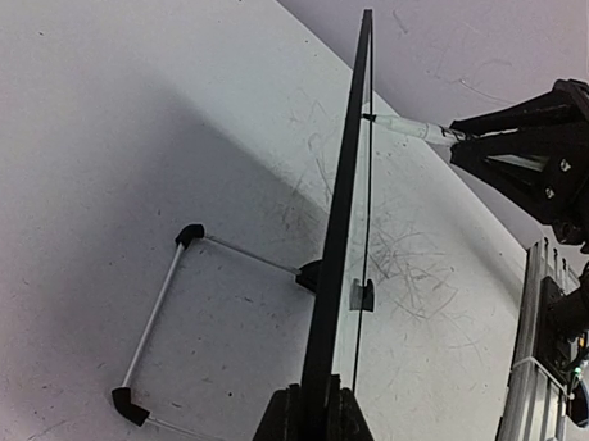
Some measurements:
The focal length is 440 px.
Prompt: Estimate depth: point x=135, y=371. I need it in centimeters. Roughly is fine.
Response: Around 25 centimetres

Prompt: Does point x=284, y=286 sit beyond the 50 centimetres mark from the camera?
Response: Nope

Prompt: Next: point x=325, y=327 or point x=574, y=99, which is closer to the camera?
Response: Point x=325, y=327

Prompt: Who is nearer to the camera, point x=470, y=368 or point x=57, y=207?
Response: Point x=57, y=207

